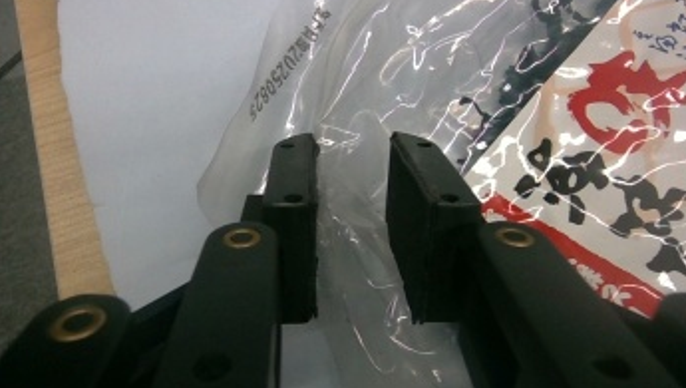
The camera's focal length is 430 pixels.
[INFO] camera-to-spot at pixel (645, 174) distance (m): 0.109
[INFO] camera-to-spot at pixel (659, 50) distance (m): 0.118
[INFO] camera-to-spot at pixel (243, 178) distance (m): 0.107
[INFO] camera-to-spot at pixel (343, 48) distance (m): 0.115
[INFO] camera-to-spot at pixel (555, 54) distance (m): 0.120
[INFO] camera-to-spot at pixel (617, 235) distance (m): 0.105
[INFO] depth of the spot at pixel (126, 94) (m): 0.119
